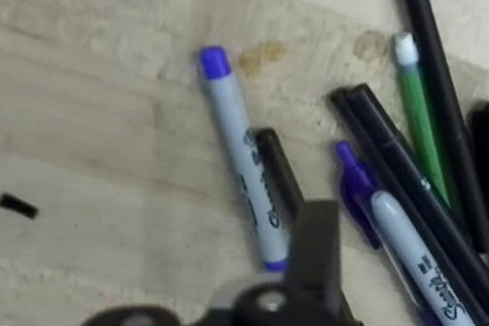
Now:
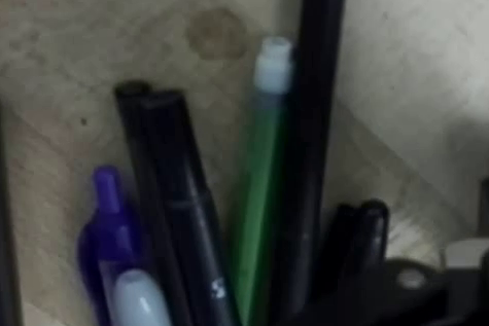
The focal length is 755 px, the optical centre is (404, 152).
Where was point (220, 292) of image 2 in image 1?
[427, 186]
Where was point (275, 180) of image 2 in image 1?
[431, 112]
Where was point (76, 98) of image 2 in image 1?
[311, 112]
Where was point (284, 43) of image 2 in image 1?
[407, 35]
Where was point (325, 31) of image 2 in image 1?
[425, 19]
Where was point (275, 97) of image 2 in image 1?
[412, 65]
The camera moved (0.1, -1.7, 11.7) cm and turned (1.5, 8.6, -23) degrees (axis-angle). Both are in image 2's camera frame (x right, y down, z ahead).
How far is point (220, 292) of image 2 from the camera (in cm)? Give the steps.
Match in image 1: (427, 186)
Lens distortion: small
Without the rotation = (427, 186) rotated by (-1.5, -8.6, 23) degrees = (297, 189)
Parallax in y = 189 - 292 = -103 px
Pixels from centre = 189 - 152 = 37 px
Depth = (focal length * move down - pixels from centre * move ahead) / parallax = (755 * (-1.7) - 37 * 11.7) / (-103) = (-1283.5 - 432.9) / (-103) = -1716.4 / (-103) = 16.7 cm
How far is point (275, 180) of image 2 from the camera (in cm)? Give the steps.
Match in image 1: (431, 112)
Lens distortion: small
Without the rotation = (431, 112) rotated by (-1.5, -8.6, 23) degrees = (330, 122)
Parallax in y = 122 - 180 = -58 px
Pixels from centre = 122 - 152 = -30 px
Depth = (focal length * move down - pixels from centre * move ahead) / parallax = (755 * (-1.7) - (-30) * 11.7) / (-58) = (-1283.5 - (-351)) / (-58) = -932.5 / (-58) = 16.1 cm
